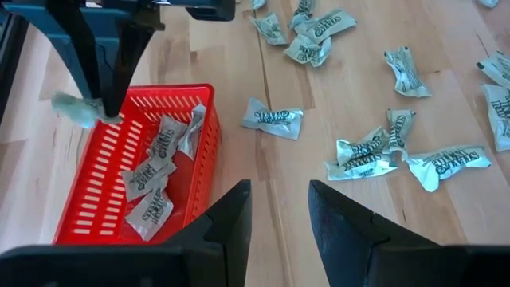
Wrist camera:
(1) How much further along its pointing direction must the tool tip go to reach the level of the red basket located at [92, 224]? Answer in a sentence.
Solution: Projected onto the approach axis, the distance from the fingertips to the red basket located at [92, 224] comes to 9.3 centimetres.
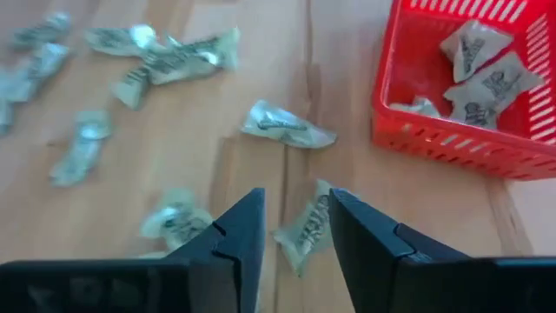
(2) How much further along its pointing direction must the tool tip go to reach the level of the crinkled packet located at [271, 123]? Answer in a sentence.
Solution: Projected onto the approach axis, the distance from the fingertips to the crinkled packet located at [271, 123] comes to 8.2 centimetres.
